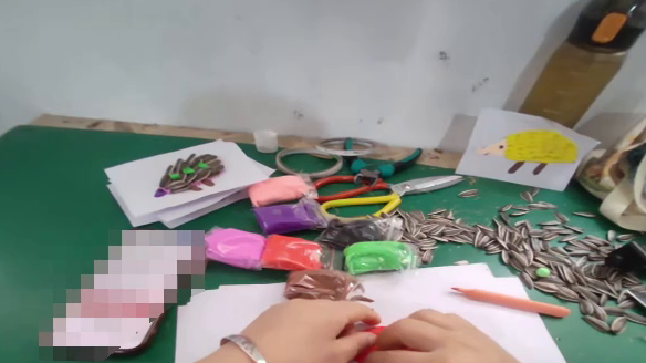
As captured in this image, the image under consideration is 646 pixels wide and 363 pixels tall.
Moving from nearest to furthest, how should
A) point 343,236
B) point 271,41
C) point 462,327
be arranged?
point 462,327, point 343,236, point 271,41

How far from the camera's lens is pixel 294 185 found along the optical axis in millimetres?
432

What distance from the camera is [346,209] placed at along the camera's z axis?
417 mm

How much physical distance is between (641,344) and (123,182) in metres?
0.56

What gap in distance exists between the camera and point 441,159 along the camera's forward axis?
0.54 meters

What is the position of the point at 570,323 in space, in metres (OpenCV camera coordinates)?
(0.230, 0.165, 0.265)

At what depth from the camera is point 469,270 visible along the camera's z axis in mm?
325

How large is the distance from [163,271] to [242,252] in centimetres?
7.7

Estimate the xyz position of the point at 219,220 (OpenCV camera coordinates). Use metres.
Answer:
(-0.115, 0.056, 0.392)

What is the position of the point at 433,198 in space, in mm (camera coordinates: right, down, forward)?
(142, 27, 443)

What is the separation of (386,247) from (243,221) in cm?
16.7

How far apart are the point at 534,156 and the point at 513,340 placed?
1.050 ft

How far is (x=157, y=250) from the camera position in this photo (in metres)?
0.32

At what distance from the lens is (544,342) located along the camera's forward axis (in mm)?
245

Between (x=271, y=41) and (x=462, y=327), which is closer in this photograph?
(x=462, y=327)

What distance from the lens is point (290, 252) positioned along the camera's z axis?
1.046 ft

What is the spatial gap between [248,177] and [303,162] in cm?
11.5

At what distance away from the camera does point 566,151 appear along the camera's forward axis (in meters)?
0.45

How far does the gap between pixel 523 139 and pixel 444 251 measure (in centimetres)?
23.1

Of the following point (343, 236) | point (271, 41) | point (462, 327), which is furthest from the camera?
point (271, 41)

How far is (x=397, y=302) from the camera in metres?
0.29

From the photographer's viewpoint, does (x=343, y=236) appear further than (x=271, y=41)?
No
